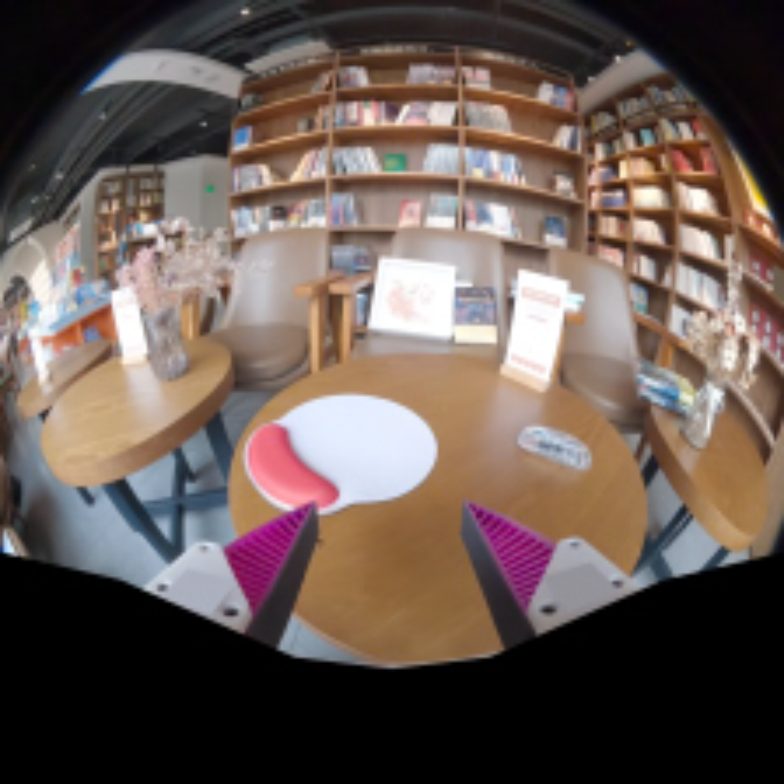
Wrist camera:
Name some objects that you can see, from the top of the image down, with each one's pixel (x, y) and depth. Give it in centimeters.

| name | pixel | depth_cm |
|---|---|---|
| book | [393, 162] | 173.9 |
| book | [411, 208] | 195.5 |
| book | [554, 229] | 172.5 |
| brown leather chair | [477, 260] | 109.8 |
| white framed picture | [411, 295] | 110.0 |
| book | [474, 306] | 105.8 |
| brown leather chair | [274, 320] | 122.0 |
| glass vase | [162, 330] | 48.9 |
| white sign stand | [533, 344] | 55.4 |
| brown leather chair | [600, 355] | 106.2 |
| clear plastic object | [554, 446] | 39.1 |
| white and red mouse pad | [337, 453] | 38.6 |
| round wooden side table | [393, 582] | 23.6 |

